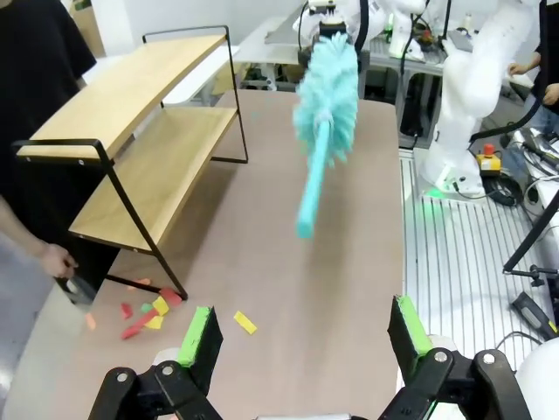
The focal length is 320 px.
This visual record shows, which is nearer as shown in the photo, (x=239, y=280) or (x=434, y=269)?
(x=239, y=280)

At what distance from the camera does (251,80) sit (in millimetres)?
2671

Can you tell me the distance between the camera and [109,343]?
50.1cm

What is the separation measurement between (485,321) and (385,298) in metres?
0.327

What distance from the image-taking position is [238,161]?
0.820 m

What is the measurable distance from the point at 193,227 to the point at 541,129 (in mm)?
1337

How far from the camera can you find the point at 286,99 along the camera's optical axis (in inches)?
40.65

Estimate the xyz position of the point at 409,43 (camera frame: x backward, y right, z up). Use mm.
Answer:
(-1687, 795, 1082)

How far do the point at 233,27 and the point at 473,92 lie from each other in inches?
116.36

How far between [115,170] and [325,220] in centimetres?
45.2

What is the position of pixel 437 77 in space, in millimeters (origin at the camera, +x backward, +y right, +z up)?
(-2080, 1183, 1057)

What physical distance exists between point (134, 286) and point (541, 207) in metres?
1.154

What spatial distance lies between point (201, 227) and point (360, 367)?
430mm

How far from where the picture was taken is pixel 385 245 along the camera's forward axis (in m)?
0.629

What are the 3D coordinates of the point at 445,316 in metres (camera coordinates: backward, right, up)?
(-0.654, 0.383, -0.237)

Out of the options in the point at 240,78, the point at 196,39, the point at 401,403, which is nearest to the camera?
the point at 401,403

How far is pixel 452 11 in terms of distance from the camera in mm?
2393

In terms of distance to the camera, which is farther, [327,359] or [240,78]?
[240,78]

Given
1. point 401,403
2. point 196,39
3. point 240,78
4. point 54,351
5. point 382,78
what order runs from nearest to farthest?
point 401,403 → point 196,39 → point 54,351 → point 382,78 → point 240,78

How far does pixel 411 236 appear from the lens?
817 mm

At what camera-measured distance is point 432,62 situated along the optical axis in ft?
5.652

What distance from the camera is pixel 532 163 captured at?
2.733ft

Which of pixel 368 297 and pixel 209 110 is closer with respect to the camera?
pixel 368 297
